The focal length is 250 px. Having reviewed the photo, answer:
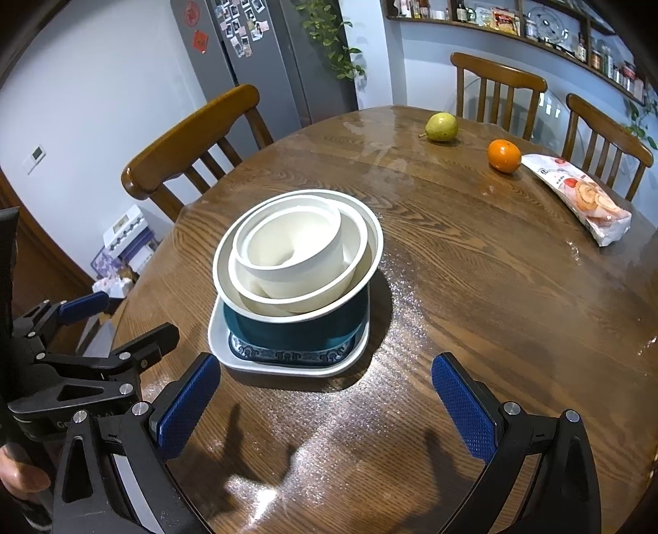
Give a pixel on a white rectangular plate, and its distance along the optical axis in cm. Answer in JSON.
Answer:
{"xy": [287, 369], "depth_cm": 19.5}

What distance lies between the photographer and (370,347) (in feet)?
0.693

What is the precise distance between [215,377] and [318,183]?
32.4 centimetres

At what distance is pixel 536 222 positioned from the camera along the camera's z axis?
25.0 centimetres

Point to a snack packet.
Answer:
[583,197]

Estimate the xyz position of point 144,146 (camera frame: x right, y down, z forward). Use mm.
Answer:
(-1176, -873, 1145)

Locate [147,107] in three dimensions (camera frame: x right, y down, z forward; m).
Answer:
(-1.128, -1.099, 1.011)

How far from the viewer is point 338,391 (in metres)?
0.194

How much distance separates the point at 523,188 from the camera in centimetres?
28.9

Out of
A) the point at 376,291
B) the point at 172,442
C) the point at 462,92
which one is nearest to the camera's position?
the point at 172,442

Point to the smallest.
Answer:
(296,250)

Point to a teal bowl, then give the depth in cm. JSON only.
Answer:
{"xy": [300, 333], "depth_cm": 20.3}

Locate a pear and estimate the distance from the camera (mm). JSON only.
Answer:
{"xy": [442, 127], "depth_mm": 353}

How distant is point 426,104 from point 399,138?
109.9 cm

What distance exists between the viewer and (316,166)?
39.5cm

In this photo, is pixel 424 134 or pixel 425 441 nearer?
pixel 425 441

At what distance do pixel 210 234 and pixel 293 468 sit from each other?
31.9 centimetres

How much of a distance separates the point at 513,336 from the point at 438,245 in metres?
0.127

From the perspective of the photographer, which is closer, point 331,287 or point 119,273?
point 331,287

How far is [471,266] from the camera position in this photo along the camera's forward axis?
9.29 inches

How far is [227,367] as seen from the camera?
0.728 ft

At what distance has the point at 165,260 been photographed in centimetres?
33.5
